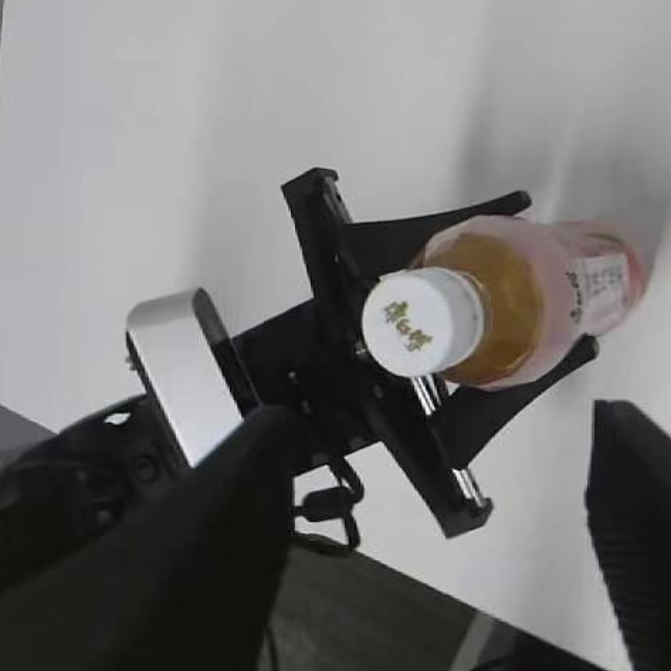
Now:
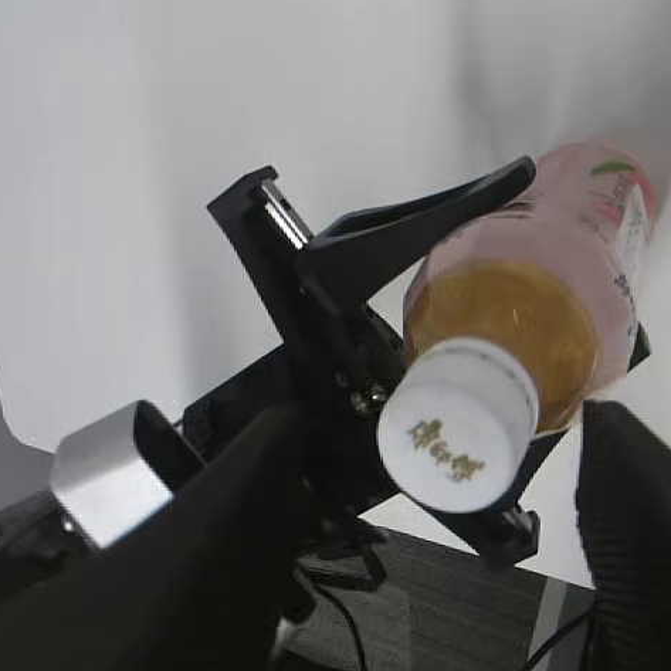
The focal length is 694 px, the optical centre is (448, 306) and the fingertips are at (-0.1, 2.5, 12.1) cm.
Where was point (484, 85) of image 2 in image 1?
[490, 147]
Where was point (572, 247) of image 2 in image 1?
[543, 246]
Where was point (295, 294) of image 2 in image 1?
[330, 262]
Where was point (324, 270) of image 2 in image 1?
[357, 243]
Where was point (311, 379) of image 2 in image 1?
[328, 329]
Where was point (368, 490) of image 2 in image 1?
[354, 429]
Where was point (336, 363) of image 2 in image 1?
[349, 321]
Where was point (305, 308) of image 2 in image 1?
[334, 275]
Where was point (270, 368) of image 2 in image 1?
[299, 317]
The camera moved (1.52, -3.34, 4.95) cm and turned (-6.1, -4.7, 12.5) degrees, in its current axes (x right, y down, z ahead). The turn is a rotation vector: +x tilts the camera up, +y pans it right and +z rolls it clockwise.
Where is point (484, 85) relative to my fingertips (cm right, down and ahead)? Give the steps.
Same point in image 1: (490, 147)
Lens distortion: small
With the camera's turn undone = (490, 147) rotated by (6.1, 4.7, -12.5) degrees = (504, 54)
Disparity in y = 54 - 85 = -31 px
Pixels from centre = 54 - 306 = -252 px
Depth = (focal length * move down - pixels from centre * move ahead) / disparity = (694 * (-3.34) - (-252) * 4.95) / (-31) = (-2317.96 - (-1247.4)) / (-31) = -1070.56 / (-31) = 34.5 cm
Right of the camera = (x - centre x) * depth / focal length = (484 - 448) * 34.5 / 694 = 1.8 cm
Down from the camera = (y - centre y) * depth / focal length = (85 - 306) * 34.5 / 694 = -11.0 cm
From the fingertips = (right, down, depth) - fingertips = (1.8, -11.0, 34.5) - (-0.1, 2.5, 12.1) = (1.9, -13.5, 22.4) cm
Would the fingertips close on that exact spot? no
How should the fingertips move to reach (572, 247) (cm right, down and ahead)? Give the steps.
Same point in image 1: (543, 246)
Lens distortion: small
With the camera's turn undone = (543, 246) rotated by (6.1, 4.7, -12.5) degrees = (579, 144)
Disparity in y = 144 - 247 = -103 px
Pixels from centre = 144 - 306 = -162 px
Depth = (focal length * move down - pixels from centre * move ahead) / disparity = (694 * (-3.34) - (-162) * 4.95) / (-103) = (-2317.96 - (-801.9)) / (-103) = -1516.06 / (-103) = 14.7 cm
Right of the camera = (x - centre x) * depth / focal length = (572 - 448) * 14.7 / 694 = 2.6 cm
Down from the camera = (y - centre y) * depth / focal length = (247 - 306) * 14.7 / 694 = -1.2 cm
From the fingertips = (right, down, depth) - fingertips = (2.6, -1.2, 14.7) - (-0.1, 2.5, 12.1) = (2.7, -3.7, 2.6) cm
Would the fingertips close on that exact spot? no
